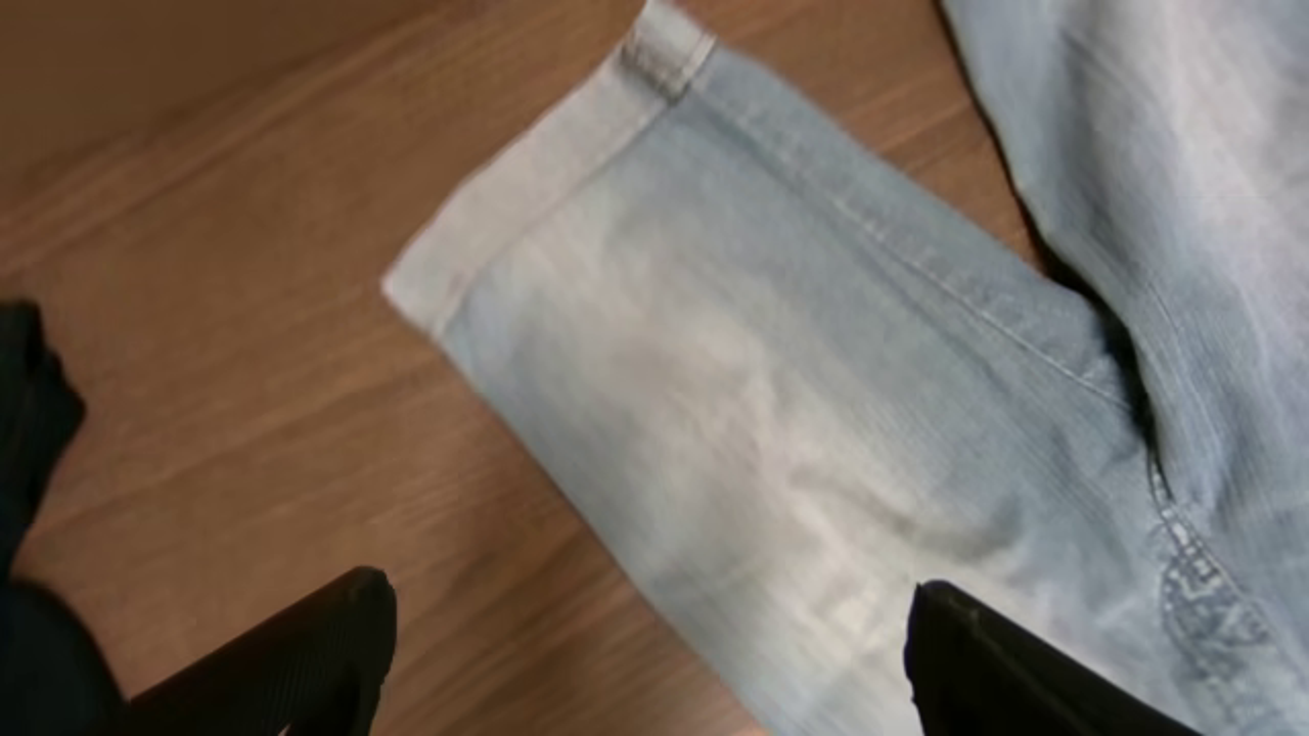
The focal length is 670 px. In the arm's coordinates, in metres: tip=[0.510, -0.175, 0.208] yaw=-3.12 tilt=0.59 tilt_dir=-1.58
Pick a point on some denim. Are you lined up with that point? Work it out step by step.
Denim: at (833, 416)
Going straight down, the gripper lands at: (645, 506)
Error right in the picture: about 0.088 m
Error up in the picture: about 0.042 m
Picture right, in the arm's axes = (cos(yaw), sin(yaw)) = (cos(-3.12), sin(-3.12)) = (-1.000, -0.022)
Picture up, in the arm's axes = (-sin(yaw), cos(yaw)) = (0.022, -1.000)
Move = error right * picture right + error up * picture up = 0.088 * (-1.000, -0.022) + 0.042 * (0.022, -1.000) = (-0.087, -0.044) m
Goal = tip + move = (0.510, -0.175) + (-0.087, -0.044) = (0.423, -0.219) m
Distance to move = sqrt((-0.087)^2 + (-0.044)^2) = 0.097 m
Lined up (within 0.02 m)? 0.097 >= 0.02, so no
